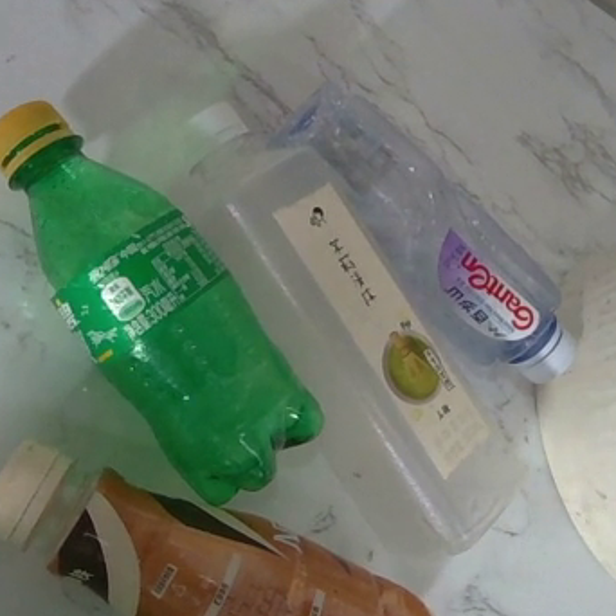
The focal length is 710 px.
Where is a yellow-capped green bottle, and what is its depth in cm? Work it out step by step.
Location: (163, 312)
Edge pixels: (8, 112), (274, 467)
Apparent span = sqrt((274 - 8)**2 + (467 - 112)**2) = 444 px
Actual span ~ 16.0 cm
Depth = focal length * actual span / apparent span = 710 * 16.0 / 444 = 25.6 cm
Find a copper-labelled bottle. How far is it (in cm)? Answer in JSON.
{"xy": [245, 593], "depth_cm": 22.9}
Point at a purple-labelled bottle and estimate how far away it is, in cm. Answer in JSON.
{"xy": [478, 269], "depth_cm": 32.5}
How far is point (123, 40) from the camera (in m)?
0.334
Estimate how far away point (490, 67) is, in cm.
46.1
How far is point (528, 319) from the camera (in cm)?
33.1
